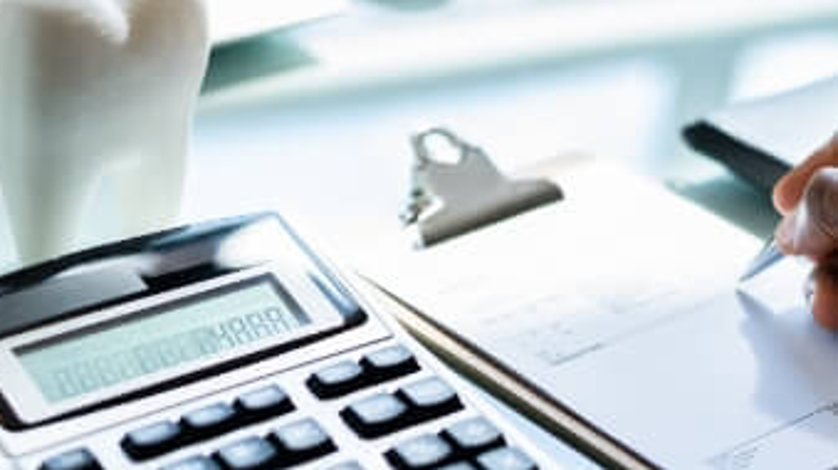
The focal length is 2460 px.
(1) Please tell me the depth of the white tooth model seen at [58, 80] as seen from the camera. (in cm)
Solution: ~68.7 cm
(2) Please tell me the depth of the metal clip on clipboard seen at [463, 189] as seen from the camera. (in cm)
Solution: ~79.5 cm
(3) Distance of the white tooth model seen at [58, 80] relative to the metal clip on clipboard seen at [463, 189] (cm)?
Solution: ~16.4 cm
